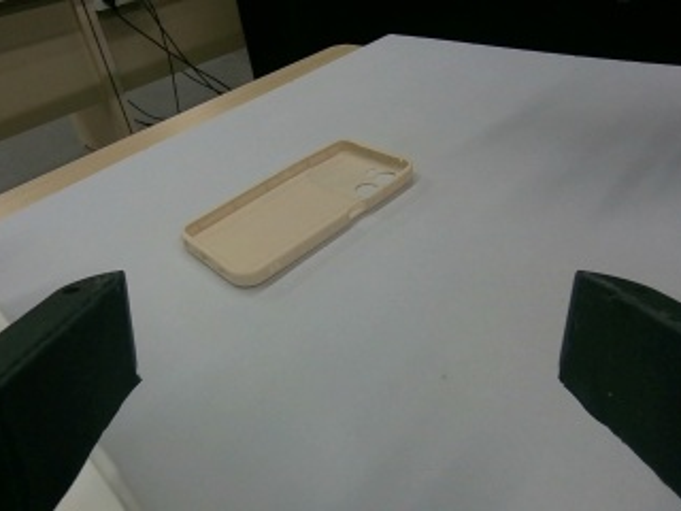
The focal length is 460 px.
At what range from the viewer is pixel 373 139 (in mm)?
415

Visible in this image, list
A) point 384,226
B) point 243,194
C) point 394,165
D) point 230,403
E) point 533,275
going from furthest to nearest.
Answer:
point 394,165
point 243,194
point 384,226
point 533,275
point 230,403

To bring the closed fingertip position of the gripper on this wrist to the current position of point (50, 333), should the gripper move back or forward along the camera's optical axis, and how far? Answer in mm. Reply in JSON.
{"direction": "back", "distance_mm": 48}

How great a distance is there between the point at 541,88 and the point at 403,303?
1.077ft

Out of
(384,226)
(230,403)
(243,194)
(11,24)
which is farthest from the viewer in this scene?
(11,24)

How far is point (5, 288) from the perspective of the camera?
0.931 ft

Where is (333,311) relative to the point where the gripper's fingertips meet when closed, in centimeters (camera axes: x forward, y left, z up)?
(14.0, 0.7, -2.4)

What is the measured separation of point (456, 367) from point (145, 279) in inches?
7.51

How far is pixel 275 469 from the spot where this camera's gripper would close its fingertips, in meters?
0.11

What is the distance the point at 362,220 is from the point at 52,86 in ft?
5.16

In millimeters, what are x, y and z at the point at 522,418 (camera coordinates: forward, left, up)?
(200, -76, -69)

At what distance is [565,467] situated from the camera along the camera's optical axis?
0.600 ft

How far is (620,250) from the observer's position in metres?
0.28

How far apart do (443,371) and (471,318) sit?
0.04 meters

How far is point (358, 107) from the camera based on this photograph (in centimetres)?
47.1

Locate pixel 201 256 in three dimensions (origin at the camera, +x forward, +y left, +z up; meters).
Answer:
(0.294, 0.091, -0.001)

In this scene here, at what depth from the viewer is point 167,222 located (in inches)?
13.12

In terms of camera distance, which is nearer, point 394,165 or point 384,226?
point 384,226

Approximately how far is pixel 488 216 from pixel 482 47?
1.182ft

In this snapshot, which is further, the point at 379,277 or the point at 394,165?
the point at 394,165

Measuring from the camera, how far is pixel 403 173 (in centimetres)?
34.9

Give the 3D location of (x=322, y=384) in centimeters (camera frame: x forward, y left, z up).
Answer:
(21.7, 0.9, -6.1)

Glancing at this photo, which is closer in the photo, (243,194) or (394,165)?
(243,194)

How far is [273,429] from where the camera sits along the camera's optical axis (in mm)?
200

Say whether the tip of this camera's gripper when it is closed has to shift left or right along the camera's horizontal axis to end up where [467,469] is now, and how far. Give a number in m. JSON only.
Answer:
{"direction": "right", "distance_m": 0.047}

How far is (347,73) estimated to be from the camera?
559 mm

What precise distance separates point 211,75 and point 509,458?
2.19m
